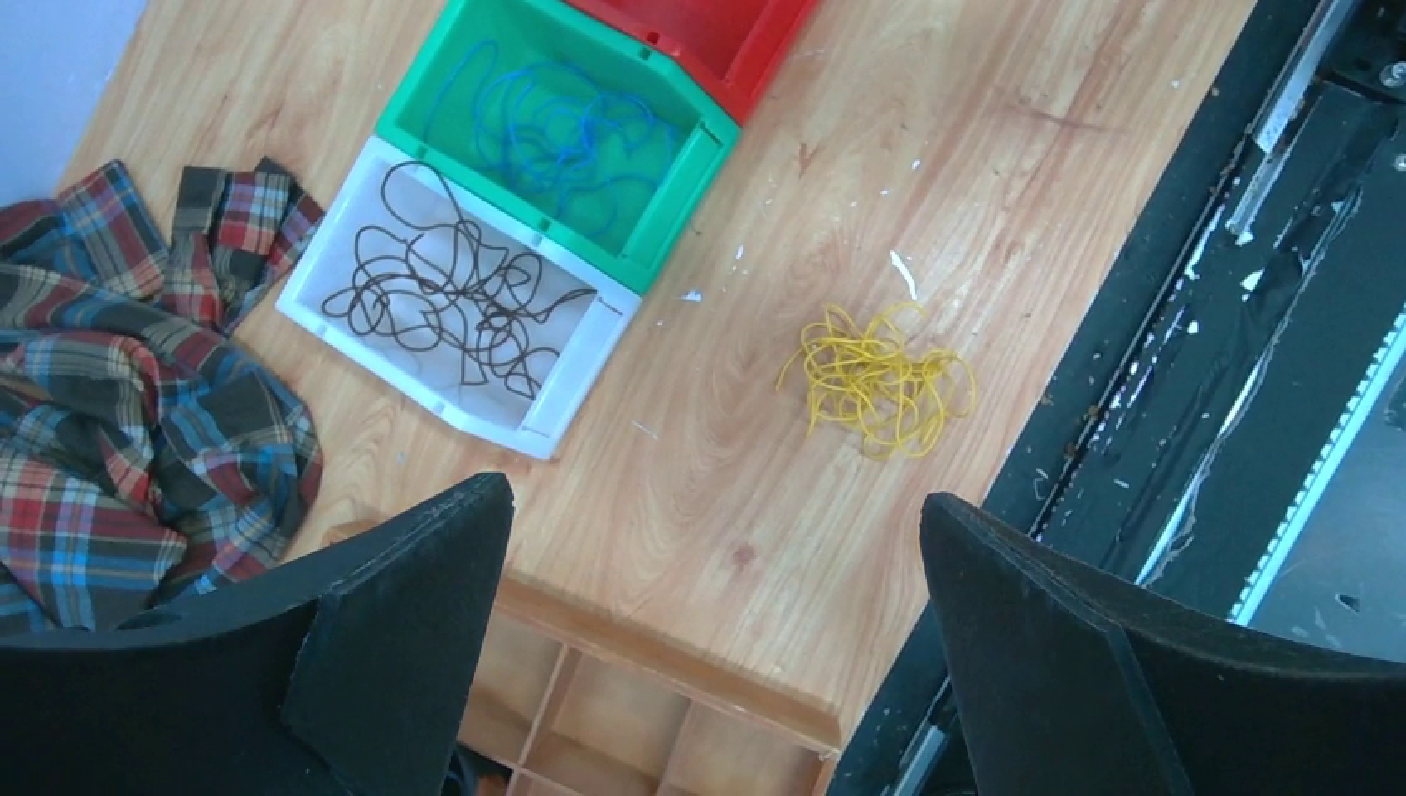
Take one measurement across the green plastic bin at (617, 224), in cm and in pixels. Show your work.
True size ≈ 18.4 cm
Edges: (428, 39), (697, 203)
Size in pixels = √((697 − 428)² + (203 − 39)²) = 315 px
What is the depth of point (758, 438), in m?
0.467
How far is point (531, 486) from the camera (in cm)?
48.5
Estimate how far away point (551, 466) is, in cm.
48.4
